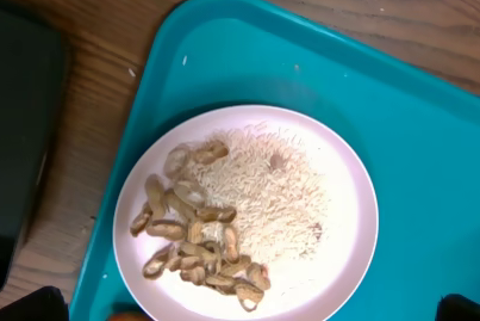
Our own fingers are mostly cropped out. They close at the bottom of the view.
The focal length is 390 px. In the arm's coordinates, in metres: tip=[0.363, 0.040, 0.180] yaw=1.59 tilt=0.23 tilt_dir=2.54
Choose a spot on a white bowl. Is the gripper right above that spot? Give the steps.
White bowl: at (201, 314)
Where the gripper would land: (216, 151)
Error right in the image ≈ -0.012 m
Error up in the image ≈ -0.128 m
Image right, in the arm's axes = (cos(yaw), sin(yaw)) = (cos(1.59), sin(1.59)) = (-0.019, 1.000)
Image up, in the arm's axes = (-sin(yaw), cos(yaw)) = (-1.000, -0.019)
Move = error right * image right + error up * image up = -0.012 * (-0.019, 1.000) + (-0.128) * (-1.000, -0.019) = (0.128, -0.010) m
Goal = tip + move = (0.363, 0.040) + (0.128, -0.010) = (0.491, 0.030) m
Length of the move = sqrt(0.128^2 + (-0.010)^2) = 0.128 m
Lined up (within 0.02 m)? 0.128 >= 0.02, so no
